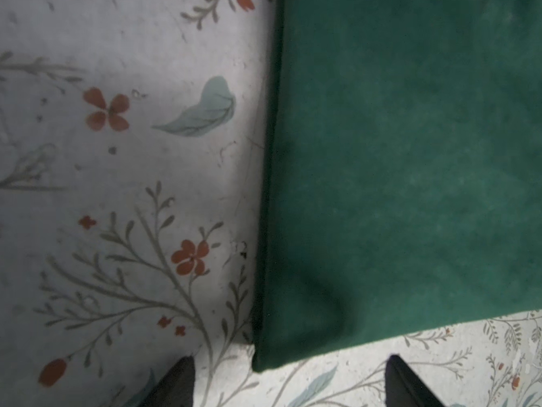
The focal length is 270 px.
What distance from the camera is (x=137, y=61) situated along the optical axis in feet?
0.288

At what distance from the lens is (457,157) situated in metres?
0.123

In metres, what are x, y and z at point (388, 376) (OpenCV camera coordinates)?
(0.039, 0.054, 0.086)

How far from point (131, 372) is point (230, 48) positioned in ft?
0.356

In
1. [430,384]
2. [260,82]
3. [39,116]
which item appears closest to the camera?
[39,116]

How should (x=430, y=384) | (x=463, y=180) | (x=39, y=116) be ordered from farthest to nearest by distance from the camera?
(x=430, y=384) > (x=463, y=180) > (x=39, y=116)

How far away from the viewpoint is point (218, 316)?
0.103 meters

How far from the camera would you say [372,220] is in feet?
0.366

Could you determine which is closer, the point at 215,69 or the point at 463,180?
the point at 215,69

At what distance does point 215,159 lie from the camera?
9.8cm

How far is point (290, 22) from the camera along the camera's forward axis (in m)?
0.098

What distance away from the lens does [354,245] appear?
11.1 centimetres

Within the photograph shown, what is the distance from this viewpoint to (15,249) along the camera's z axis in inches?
3.13

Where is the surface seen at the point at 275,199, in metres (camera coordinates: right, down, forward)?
(0.002, -0.001, 0.102)

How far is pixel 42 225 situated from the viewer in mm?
82

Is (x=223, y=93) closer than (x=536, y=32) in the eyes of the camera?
Yes

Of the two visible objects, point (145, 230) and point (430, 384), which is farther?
point (430, 384)

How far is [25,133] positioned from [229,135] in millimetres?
56

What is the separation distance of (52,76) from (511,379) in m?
0.320

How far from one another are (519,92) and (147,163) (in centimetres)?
18.3

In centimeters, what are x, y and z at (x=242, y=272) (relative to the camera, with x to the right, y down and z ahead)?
(-1.1, 2.5, 10.5)

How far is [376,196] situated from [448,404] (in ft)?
0.511

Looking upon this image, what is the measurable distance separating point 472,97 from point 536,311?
0.630ft
